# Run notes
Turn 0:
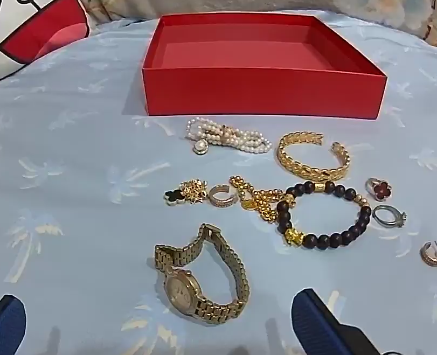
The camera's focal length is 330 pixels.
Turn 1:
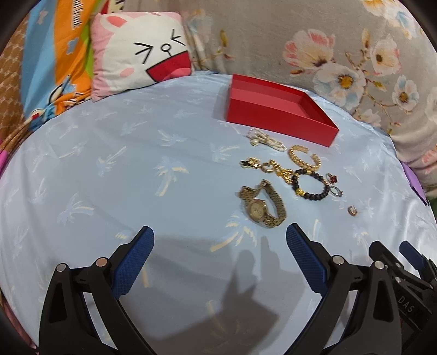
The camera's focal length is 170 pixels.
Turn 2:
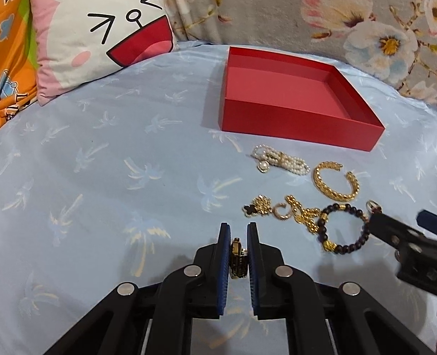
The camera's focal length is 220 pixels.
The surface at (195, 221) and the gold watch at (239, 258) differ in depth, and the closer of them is the gold watch at (239, 258).
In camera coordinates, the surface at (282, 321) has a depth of 132 mm.
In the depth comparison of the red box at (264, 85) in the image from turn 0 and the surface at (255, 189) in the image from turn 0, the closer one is the surface at (255, 189) in the image from turn 0.
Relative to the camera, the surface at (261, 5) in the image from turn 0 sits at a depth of 578 mm.
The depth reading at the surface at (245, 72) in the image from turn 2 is 420 mm.
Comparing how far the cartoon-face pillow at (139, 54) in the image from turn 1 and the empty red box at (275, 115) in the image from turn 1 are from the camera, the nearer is the empty red box.
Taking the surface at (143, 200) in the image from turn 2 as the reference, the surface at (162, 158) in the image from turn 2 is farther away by 39 mm.
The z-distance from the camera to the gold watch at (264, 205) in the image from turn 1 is 152 mm.
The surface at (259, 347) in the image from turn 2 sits 118 mm from the camera.
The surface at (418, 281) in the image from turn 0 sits 165 mm from the camera.
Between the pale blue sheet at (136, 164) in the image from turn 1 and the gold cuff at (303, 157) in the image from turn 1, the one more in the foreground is the pale blue sheet.
